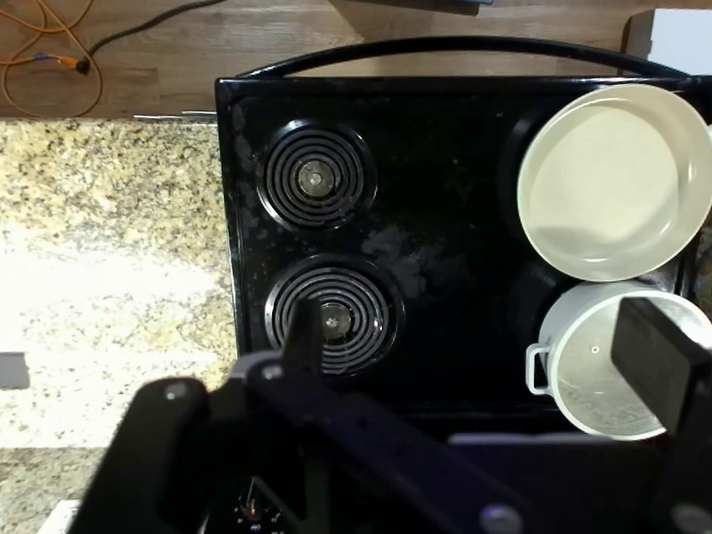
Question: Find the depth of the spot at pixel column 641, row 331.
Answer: 14.3 cm

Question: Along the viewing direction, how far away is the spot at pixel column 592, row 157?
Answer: 80.9 cm

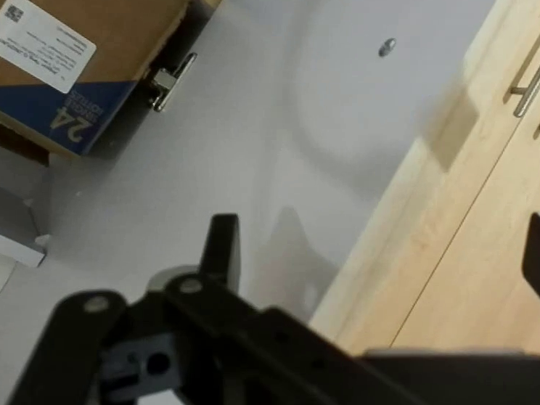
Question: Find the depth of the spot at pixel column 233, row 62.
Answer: 38.2 cm

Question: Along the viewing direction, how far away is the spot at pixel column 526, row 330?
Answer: 76.3 cm

